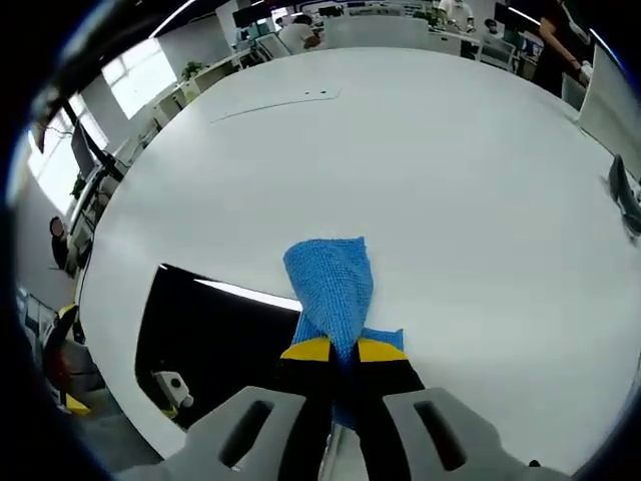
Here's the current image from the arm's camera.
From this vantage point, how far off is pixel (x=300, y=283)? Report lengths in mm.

around 116 millimetres

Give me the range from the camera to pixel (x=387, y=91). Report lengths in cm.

around 27.0 centimetres

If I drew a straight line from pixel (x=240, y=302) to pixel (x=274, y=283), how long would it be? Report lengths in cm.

around 3.2 centimetres

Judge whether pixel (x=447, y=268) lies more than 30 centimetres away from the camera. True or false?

false

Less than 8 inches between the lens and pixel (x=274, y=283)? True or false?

true

